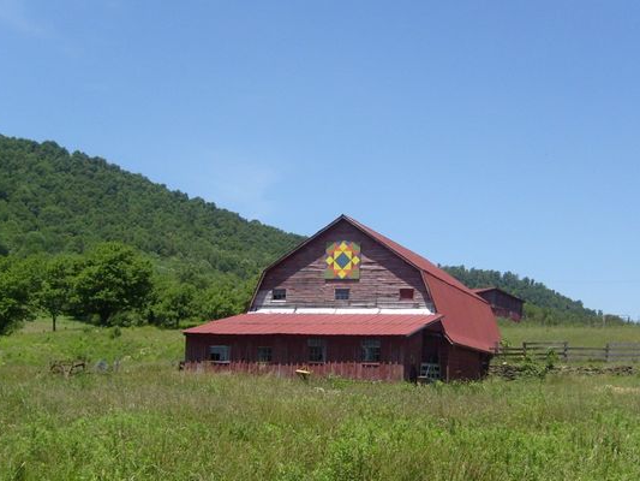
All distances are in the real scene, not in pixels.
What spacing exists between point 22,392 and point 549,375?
1041 inches

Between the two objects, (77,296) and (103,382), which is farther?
(77,296)

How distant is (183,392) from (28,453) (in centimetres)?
803

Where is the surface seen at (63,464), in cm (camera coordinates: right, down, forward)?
(-300, 262, 981)

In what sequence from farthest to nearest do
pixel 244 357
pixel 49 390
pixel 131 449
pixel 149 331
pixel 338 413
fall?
1. pixel 149 331
2. pixel 244 357
3. pixel 49 390
4. pixel 338 413
5. pixel 131 449

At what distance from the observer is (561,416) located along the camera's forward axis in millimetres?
15303

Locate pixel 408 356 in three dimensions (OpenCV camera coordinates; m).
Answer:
(3.72, 4.85, 34.35)

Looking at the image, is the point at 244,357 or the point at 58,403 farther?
the point at 244,357

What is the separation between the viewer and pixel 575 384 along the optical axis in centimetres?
3250

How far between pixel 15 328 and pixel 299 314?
4452 cm

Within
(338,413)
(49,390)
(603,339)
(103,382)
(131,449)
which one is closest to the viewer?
(131,449)

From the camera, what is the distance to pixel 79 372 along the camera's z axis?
2836 centimetres

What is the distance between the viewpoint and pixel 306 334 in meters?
34.5

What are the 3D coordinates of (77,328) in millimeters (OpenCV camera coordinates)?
(-21024, 7672, 72847)

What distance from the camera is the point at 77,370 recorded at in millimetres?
29431

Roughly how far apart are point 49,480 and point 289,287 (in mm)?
30612

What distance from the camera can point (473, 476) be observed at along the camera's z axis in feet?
30.1

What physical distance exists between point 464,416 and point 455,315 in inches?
996

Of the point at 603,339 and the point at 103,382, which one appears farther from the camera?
the point at 603,339

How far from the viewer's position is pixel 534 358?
3984 cm

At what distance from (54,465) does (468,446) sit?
16.4 ft

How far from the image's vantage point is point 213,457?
9870mm

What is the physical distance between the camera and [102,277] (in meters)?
79.3
